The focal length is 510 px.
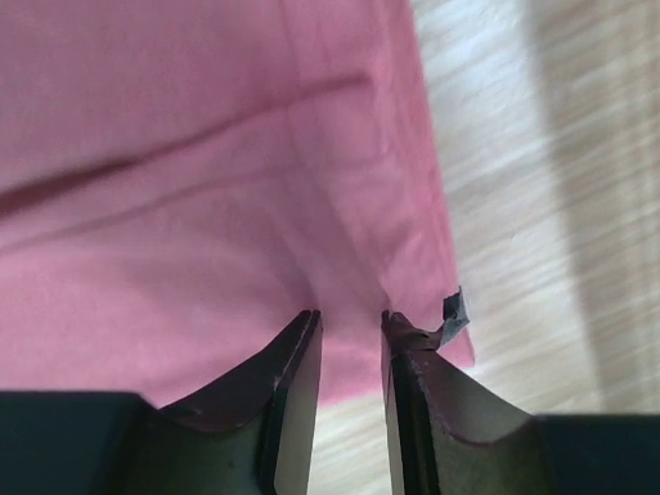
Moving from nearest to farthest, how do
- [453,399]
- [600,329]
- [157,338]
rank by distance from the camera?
[453,399], [157,338], [600,329]

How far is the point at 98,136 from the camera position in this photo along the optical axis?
11.9cm

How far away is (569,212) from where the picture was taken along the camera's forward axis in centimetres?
14.7

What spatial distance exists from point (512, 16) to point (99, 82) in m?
0.09

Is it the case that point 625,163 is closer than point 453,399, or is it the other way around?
point 453,399

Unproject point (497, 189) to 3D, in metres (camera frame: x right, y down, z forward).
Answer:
(0.047, -0.016, 0.140)

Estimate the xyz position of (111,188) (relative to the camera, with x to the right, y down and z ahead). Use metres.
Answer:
(-0.053, -0.014, 0.127)

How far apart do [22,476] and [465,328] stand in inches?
5.95

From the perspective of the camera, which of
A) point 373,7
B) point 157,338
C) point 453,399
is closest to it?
point 453,399

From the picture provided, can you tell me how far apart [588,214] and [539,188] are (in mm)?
21

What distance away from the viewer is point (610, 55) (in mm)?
121

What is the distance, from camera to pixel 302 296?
0.15 m

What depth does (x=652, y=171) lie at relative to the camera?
14.2cm

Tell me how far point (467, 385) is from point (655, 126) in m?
0.10

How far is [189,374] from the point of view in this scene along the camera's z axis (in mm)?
165

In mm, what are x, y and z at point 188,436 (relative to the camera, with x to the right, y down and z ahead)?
(-12, 16, 44)

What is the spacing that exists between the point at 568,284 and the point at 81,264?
149 millimetres

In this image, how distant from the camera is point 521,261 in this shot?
156 millimetres

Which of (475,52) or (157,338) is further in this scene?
(157,338)

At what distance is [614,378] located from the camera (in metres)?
0.20

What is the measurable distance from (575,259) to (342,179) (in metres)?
0.08

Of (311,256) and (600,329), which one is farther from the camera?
(600,329)

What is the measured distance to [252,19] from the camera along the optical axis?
10.8 centimetres
